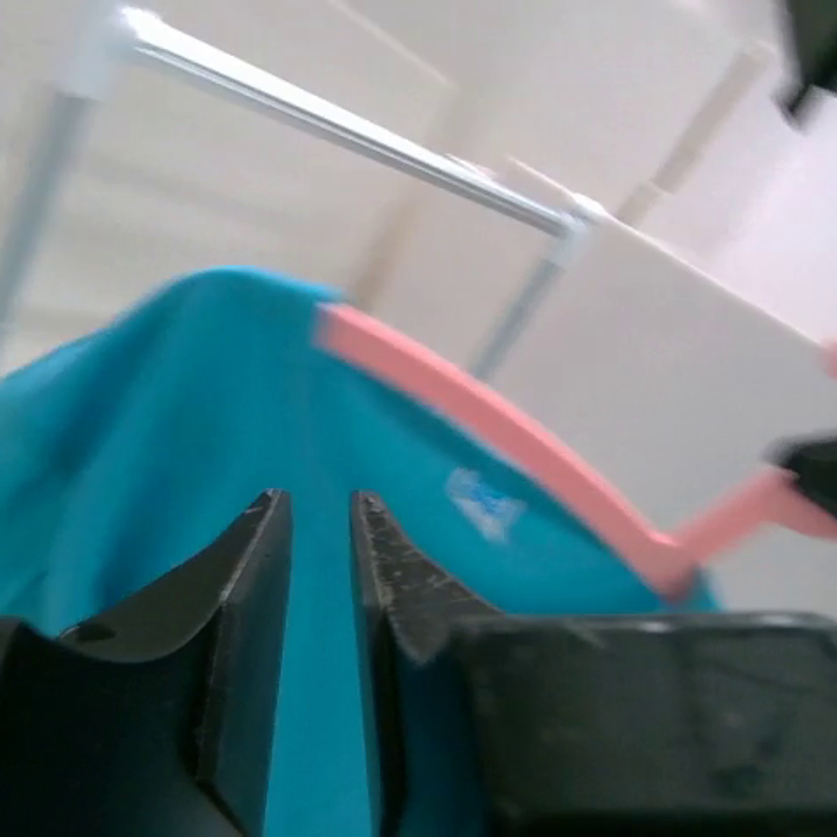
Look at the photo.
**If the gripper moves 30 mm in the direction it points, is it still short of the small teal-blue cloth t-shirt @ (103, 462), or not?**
yes

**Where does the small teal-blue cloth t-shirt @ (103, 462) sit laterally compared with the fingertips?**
left by 8.2 cm

